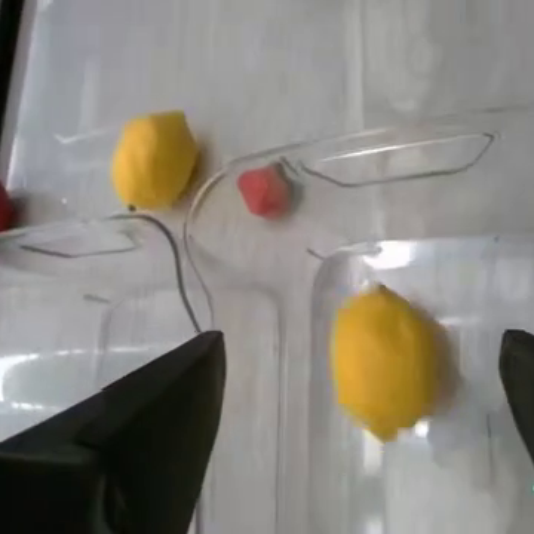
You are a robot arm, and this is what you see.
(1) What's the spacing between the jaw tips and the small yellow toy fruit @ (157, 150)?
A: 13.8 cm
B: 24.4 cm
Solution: B
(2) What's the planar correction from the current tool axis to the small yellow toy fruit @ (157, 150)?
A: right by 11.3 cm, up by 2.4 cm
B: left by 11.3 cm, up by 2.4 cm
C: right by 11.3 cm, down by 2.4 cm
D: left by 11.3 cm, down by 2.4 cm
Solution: B
